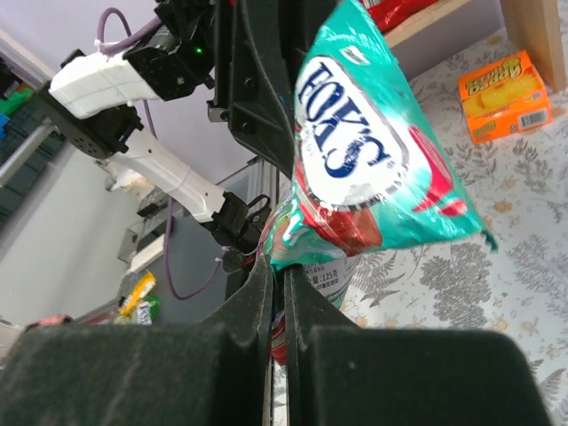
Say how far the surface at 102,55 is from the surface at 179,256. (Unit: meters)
0.62
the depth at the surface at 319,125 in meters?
0.12
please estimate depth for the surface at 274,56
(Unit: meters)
0.20
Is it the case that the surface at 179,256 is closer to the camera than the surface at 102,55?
no
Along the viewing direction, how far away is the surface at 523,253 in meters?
0.42
